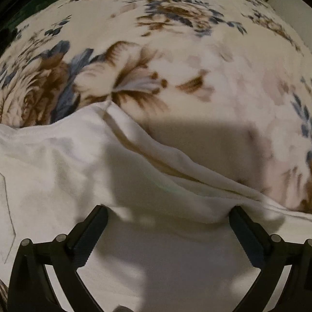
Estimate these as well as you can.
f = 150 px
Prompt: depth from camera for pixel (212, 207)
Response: 9.7 cm

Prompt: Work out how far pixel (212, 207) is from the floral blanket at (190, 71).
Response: 12.1 cm

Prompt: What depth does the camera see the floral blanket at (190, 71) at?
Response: 12.1 cm

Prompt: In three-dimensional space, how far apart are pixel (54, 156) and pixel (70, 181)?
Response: 2.6 cm

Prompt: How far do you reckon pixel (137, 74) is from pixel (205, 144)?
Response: 8.6 cm

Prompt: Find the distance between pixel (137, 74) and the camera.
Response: 12.0 cm

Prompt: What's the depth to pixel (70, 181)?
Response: 10.5 cm

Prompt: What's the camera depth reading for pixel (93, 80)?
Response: 12.0 cm

